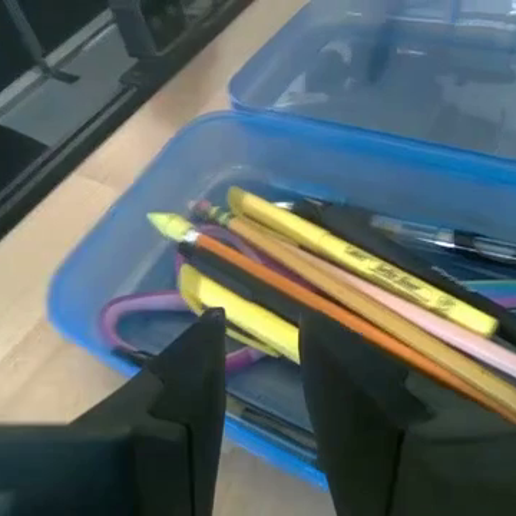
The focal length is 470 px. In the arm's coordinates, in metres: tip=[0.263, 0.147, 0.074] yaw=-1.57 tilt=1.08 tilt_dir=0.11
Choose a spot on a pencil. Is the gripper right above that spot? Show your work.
Pencil: pixel (506, 396)
Where the gripper would land: (295, 440)
Gap right in the image ~ 0.070 m
Gap up in the image ~ 0.006 m
Image right, in the arm's axes = (cos(yaw), sin(yaw)) = (cos(-1.57), sin(-1.57)) = (0.001, -1.000)
Image up, in the arm's axes = (-sin(yaw), cos(yaw)) = (1.000, 0.001)
Move = gap right * image right + gap up * image up = 0.070 * (0.001, -1.000) + 0.006 * (1.000, 0.001) = (0.006, -0.070) m
Goal = tip + move = (0.263, 0.147) + (0.006, -0.070) = (0.269, 0.077) m
Length of the move = sqrt(0.006**2 + (-0.070)**2) = 0.070 m
Lined up (within 0.02 m)? 0.070 >= 0.02, so no
